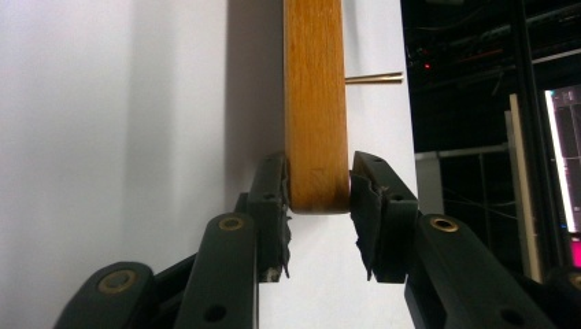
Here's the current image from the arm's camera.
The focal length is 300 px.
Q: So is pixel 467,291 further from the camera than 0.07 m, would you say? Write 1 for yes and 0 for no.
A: 0
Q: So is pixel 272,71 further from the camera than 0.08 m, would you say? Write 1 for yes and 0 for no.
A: 1
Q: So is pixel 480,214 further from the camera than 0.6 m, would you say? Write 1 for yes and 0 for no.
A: 1
